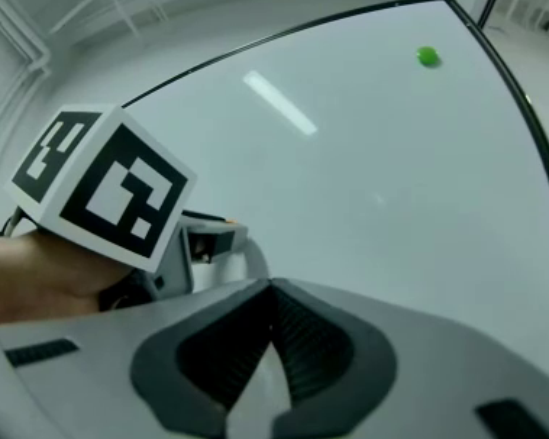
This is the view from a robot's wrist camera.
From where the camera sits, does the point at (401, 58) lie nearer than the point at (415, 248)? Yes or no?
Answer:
no
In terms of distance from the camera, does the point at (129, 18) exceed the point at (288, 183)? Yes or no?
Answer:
yes
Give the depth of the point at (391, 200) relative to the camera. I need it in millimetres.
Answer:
~200mm
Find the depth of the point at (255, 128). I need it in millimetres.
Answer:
~291mm
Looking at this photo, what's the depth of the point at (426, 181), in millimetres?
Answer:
~188mm
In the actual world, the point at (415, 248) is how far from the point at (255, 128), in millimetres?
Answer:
~246mm
